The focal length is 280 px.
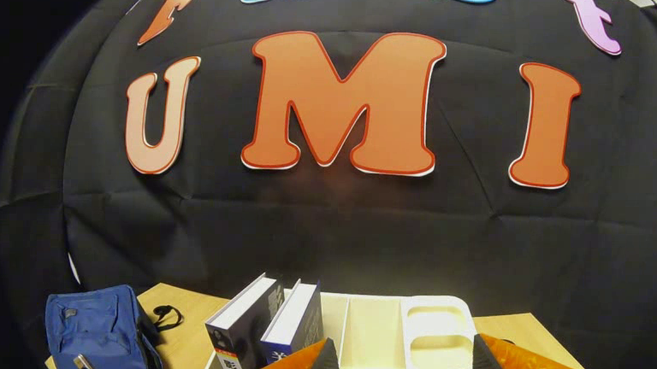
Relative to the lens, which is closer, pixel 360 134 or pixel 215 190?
pixel 360 134

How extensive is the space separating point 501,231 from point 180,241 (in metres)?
0.748

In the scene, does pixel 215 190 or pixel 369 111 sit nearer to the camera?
pixel 369 111

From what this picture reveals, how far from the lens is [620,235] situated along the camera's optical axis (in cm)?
37.1

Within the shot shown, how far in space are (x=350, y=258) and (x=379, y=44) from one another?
18.48 inches

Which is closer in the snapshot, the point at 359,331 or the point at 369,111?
the point at 359,331

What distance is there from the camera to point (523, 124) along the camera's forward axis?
40.5cm

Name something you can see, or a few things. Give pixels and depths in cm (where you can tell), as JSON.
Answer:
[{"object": "bookshelf", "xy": [435, 367], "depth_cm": 22.4}, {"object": "schoolbag", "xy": [97, 337]}]

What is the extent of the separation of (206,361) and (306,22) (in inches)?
30.09

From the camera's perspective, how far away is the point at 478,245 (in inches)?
18.15

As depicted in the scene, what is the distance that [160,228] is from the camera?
0.635m

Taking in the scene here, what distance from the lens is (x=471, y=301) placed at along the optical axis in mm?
494

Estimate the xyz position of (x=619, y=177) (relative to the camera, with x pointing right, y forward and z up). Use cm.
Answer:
(66.1, 36.4, 5.7)

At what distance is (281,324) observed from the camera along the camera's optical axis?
9.47 inches

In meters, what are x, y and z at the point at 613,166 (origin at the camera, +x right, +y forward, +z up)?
(0.631, 0.366, 0.085)

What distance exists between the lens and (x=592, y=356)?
0.397 metres

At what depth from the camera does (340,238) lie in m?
0.519

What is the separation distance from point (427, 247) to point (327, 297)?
0.227m
